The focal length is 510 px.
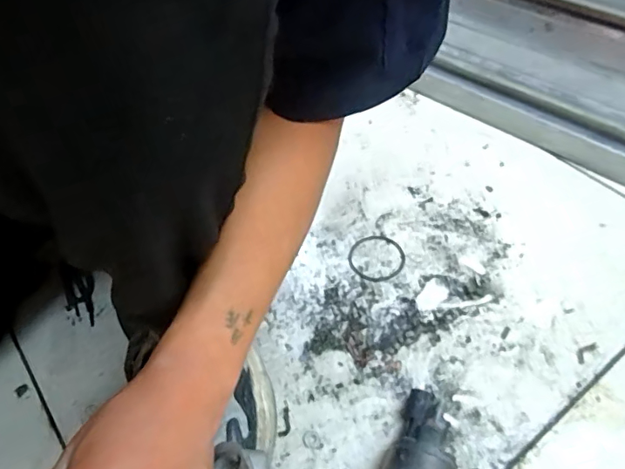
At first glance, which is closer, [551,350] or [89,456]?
[89,456]

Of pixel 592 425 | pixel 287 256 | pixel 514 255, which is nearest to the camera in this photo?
pixel 287 256

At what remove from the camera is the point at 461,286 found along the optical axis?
0.521 metres

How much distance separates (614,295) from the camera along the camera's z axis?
51.4cm

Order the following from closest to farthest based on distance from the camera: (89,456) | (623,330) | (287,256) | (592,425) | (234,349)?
(89,456) → (234,349) → (287,256) → (592,425) → (623,330)

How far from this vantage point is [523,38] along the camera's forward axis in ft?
1.931

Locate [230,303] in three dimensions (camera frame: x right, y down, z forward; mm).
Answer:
(-50, 42, 303)

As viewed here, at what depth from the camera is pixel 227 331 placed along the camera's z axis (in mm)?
300

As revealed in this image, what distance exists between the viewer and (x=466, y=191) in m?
0.604

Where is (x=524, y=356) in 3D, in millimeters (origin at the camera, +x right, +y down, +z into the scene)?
(191, 111, 472)

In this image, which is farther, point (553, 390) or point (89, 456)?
point (553, 390)

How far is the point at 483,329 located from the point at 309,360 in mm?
167

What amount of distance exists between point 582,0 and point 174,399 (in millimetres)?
525

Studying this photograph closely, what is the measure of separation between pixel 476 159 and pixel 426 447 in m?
0.371

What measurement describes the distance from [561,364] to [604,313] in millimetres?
77

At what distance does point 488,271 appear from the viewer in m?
0.533

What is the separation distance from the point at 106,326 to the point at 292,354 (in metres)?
0.194

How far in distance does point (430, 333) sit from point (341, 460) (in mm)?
145

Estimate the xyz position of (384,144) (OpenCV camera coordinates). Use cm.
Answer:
(9.3, -11.7, 66.5)

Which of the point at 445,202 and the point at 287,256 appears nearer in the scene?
the point at 287,256

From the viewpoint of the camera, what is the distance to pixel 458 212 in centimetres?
58.3

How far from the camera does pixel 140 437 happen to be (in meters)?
0.256

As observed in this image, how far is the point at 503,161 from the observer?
0.627 metres
